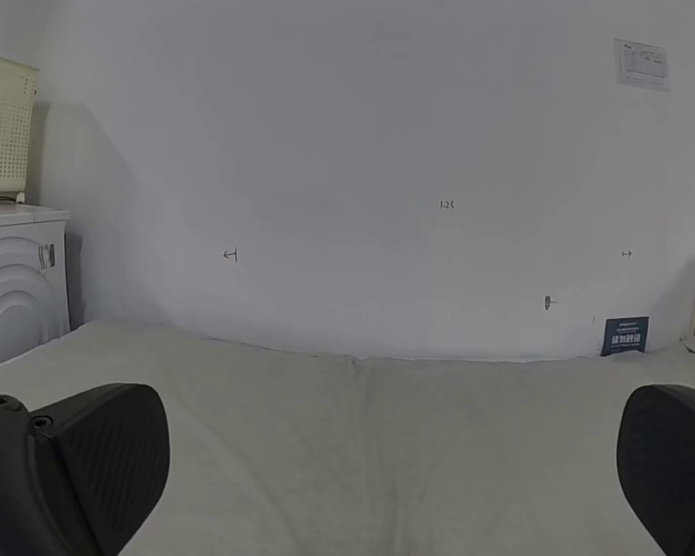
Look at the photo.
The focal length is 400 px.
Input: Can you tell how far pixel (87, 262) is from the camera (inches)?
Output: 51.4 in
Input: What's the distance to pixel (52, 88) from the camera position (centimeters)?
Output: 120.0 cm
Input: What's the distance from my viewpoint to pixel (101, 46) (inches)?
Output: 45.1 in
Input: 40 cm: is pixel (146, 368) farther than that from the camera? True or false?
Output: true
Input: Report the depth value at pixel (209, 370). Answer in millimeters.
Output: 971 mm
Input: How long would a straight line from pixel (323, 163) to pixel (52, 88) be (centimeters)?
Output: 118.0 cm
